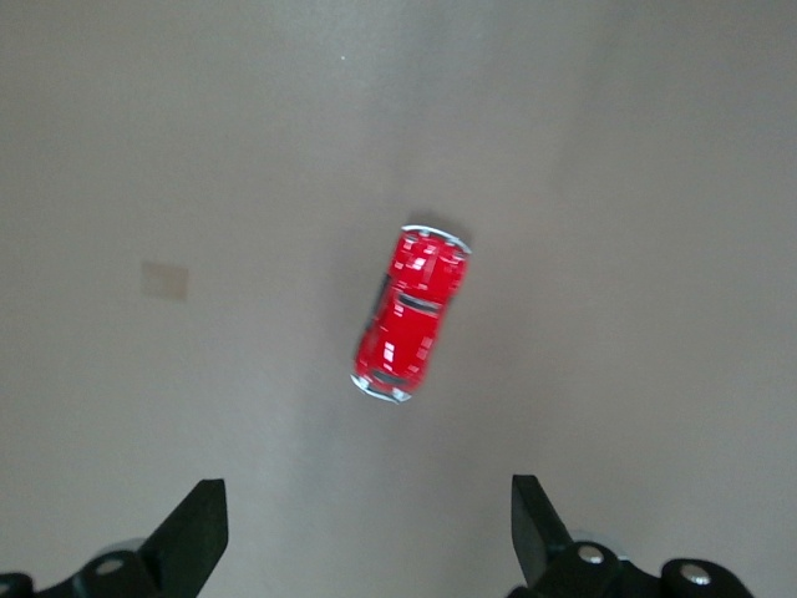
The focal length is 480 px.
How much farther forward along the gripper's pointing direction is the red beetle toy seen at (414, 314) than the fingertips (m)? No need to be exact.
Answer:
0.13
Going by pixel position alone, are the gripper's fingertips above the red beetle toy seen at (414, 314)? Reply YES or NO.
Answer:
NO
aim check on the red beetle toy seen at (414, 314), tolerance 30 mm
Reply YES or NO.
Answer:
NO
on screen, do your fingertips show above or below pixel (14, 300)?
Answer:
below
